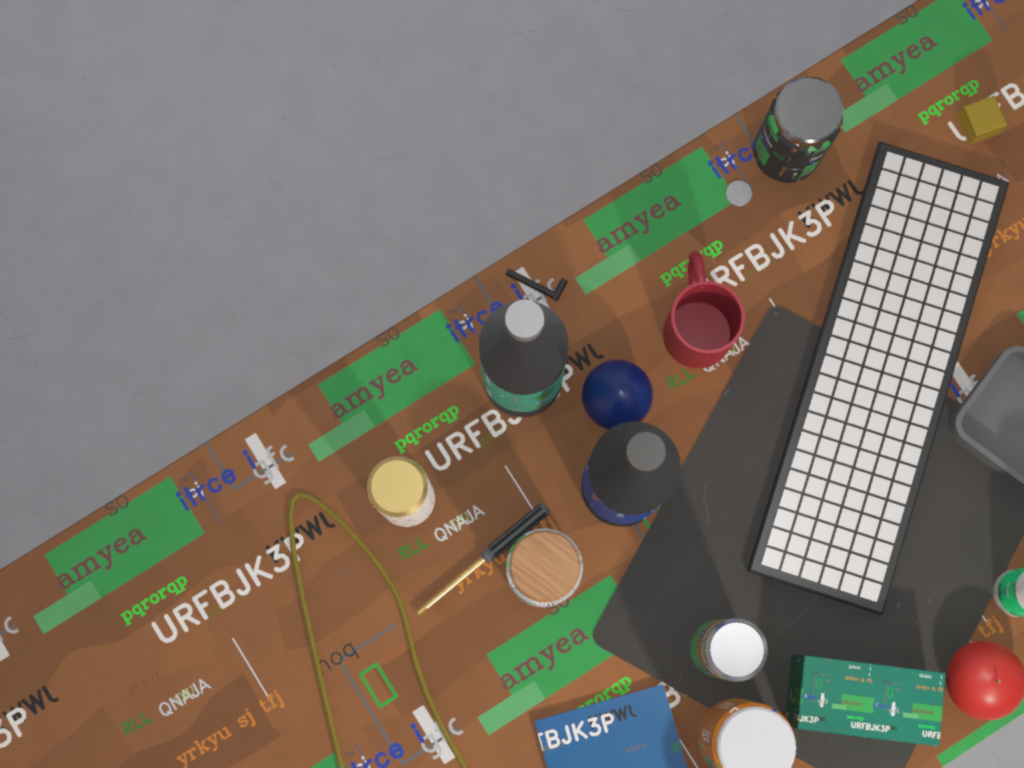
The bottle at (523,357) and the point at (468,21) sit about three feet from each other.
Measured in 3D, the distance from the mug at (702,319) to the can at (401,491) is one foot.
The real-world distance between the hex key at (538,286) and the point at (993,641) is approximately two feet.
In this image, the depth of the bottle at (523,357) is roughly four feet.
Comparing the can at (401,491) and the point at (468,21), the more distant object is the point at (468,21).
